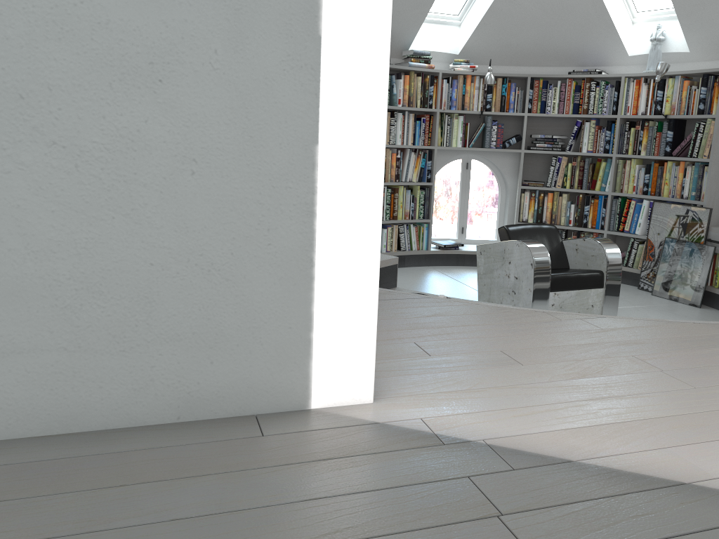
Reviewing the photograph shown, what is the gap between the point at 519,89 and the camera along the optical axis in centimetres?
675

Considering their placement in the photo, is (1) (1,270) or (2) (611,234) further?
(2) (611,234)

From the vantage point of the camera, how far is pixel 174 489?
3.76 ft

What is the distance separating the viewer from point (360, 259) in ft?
4.85

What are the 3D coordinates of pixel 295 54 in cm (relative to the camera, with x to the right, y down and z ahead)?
(-14, -42, 134)

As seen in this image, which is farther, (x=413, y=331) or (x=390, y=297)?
(x=390, y=297)

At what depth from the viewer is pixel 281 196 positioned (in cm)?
139

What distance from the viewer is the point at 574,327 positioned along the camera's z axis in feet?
7.47

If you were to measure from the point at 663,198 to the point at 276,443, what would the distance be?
5.54 metres

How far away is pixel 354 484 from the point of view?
3.90 feet

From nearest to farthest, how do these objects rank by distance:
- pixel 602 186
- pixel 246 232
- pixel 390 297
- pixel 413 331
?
pixel 246 232 < pixel 413 331 < pixel 390 297 < pixel 602 186

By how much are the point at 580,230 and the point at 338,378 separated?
551 cm

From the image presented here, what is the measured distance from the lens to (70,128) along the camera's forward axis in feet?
4.05

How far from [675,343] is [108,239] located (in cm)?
184

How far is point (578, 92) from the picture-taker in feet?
20.7

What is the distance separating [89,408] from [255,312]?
1.34ft

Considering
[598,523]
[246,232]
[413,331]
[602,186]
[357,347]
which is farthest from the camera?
[602,186]

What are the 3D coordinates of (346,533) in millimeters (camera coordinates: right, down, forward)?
(-22, 473, 1040)

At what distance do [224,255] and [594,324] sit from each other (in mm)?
1533

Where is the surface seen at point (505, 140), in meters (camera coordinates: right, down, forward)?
(1.58, -1.19, 6.72)

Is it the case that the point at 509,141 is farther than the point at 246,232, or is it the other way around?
the point at 509,141

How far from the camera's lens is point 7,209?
1.22 meters

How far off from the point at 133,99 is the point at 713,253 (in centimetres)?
541
